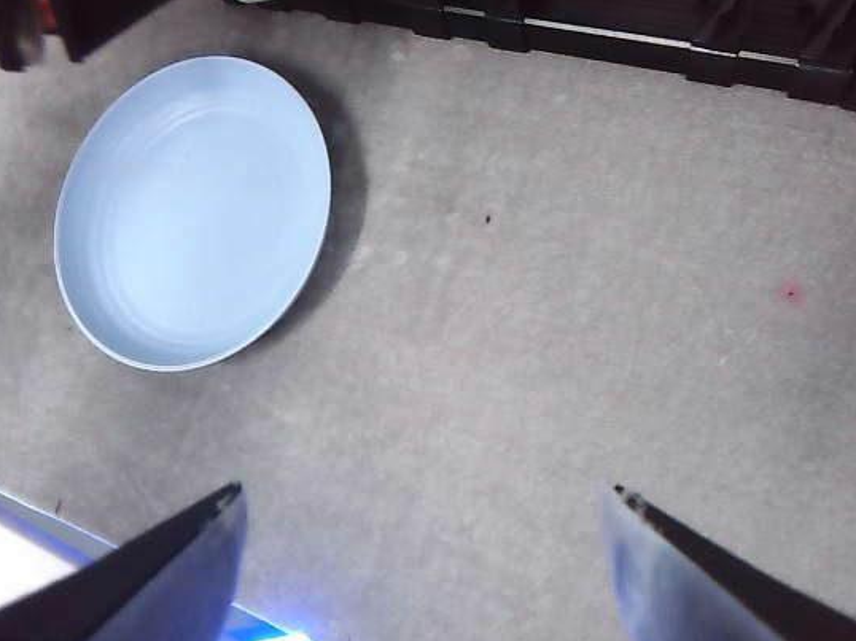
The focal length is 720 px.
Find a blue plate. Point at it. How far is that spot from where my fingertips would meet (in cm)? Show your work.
Where the fingertips would meet: at (437, 502), depth ≈ 13.4 cm
Blue plate: at (193, 207), depth ≈ 46.6 cm
Ahead = object depth - fingertip depth = 46.6 - 13.4 = 33.2 cm
Right of the fingertips ≈ -15.8 cm
Down from the fingertips ≈ -12.7 cm
Distance = √(ahead² + right² + down²) = √(33.2² + (-15.8)² + (-12.7)²) = 38.9 cm
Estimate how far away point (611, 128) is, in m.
0.386
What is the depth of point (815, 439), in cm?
33.3
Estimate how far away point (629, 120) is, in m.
0.383
